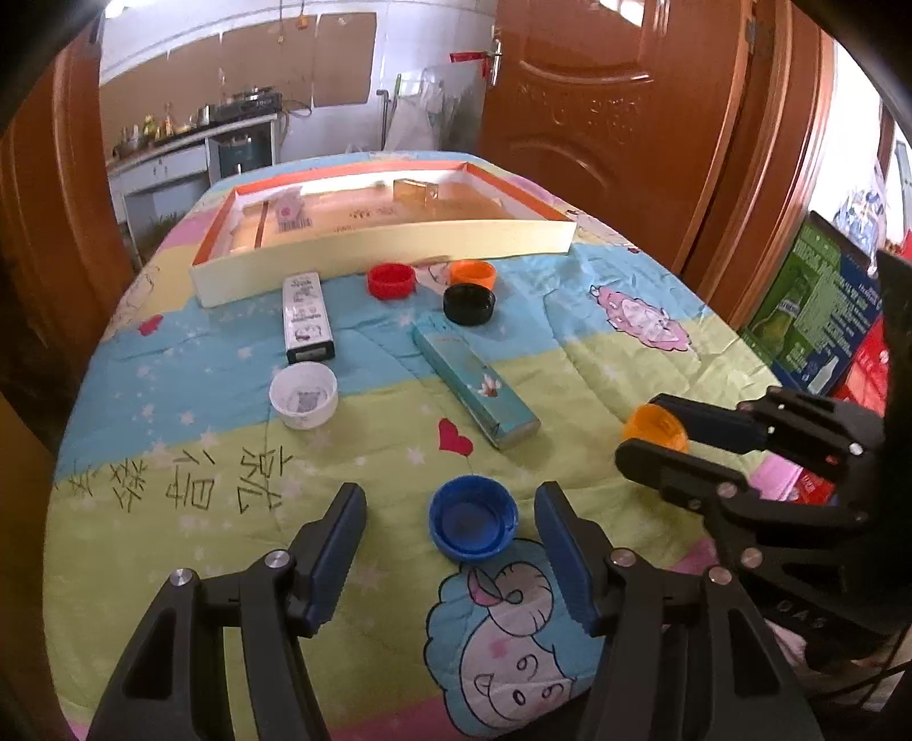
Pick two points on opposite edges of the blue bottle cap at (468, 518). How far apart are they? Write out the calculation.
True span ≈ 3.0 cm
Edge pixels: (429, 518), (517, 518)
Apparent span = 517 - 429 = 88 px
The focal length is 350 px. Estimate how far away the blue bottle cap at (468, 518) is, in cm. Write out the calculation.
Depth = focal length × true span / apparent span = 350 × 3.0 / 88 = 11.9 cm
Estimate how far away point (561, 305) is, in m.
0.224
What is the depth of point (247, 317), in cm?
18.4
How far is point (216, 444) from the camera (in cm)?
12.7
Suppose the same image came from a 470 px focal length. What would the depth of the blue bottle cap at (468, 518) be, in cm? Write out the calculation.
Depth = focal length × true span / apparent span = 470 × 3.0 / 88 = 16.0 cm
